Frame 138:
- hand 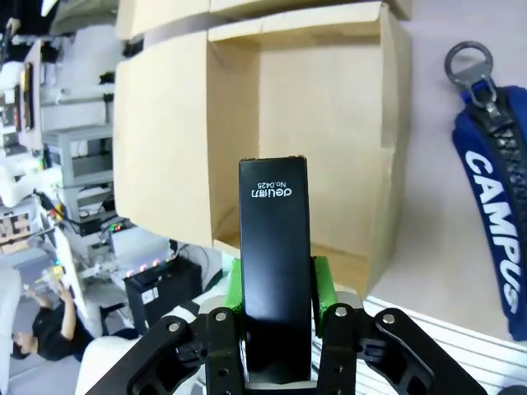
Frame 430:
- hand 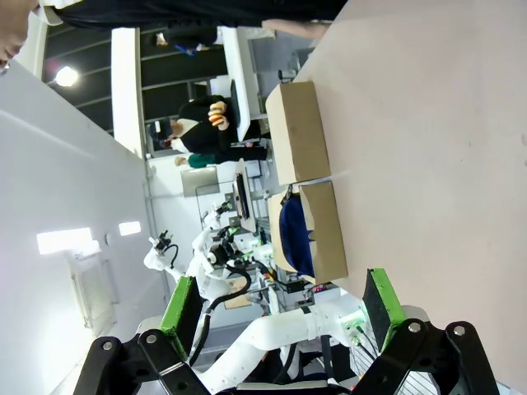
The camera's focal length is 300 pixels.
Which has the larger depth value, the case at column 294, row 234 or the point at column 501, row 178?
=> case at column 294, row 234
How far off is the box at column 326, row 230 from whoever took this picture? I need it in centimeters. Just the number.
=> 69.5
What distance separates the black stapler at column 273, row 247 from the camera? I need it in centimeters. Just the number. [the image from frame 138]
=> 11.3
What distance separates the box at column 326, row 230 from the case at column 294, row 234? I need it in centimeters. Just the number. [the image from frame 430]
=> 10.2
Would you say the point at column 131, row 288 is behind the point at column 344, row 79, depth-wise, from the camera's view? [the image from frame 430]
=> Yes
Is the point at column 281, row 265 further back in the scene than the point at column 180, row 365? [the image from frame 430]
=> Yes
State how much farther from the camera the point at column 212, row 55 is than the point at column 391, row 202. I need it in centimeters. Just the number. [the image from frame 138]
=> 5.8
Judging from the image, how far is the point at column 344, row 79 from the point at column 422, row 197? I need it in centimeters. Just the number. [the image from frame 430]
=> 28.9
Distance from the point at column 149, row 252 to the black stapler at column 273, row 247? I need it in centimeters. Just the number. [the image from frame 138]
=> 209.9
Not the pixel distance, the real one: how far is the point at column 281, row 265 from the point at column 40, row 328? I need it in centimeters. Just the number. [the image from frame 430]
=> 193.1
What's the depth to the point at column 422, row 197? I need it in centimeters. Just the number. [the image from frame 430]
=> 38.8
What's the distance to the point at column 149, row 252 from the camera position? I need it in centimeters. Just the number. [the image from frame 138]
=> 202.0
